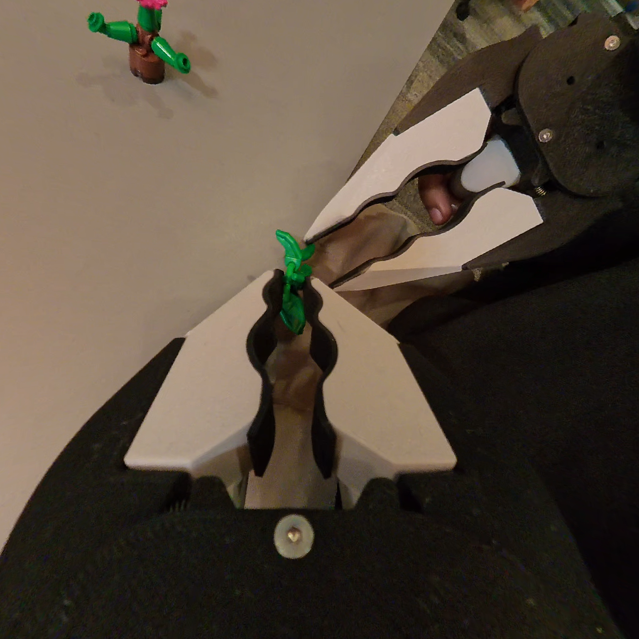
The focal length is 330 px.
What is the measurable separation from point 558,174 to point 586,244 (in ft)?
0.39

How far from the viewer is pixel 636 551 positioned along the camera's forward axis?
14.6 cm

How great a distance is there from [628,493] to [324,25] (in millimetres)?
310

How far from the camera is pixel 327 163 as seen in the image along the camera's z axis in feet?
0.64

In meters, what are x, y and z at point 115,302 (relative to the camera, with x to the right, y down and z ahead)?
(-0.083, -0.007, 0.129)

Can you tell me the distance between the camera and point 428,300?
256 millimetres

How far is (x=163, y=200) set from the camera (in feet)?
0.48

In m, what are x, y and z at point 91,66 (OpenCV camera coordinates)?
(-0.106, -0.118, 0.144)

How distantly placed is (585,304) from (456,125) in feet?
0.44

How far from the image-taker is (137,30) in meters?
0.14

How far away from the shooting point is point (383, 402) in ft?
0.26

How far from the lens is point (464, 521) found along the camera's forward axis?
0.06m

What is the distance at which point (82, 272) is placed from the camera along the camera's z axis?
126 millimetres

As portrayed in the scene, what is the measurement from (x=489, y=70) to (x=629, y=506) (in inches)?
7.62

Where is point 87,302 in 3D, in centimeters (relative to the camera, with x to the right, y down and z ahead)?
(-9.1, -0.7, 12.5)

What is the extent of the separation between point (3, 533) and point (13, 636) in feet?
0.30

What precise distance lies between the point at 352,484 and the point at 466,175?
0.18 m

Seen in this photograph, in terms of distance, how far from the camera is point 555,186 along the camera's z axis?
15.8cm
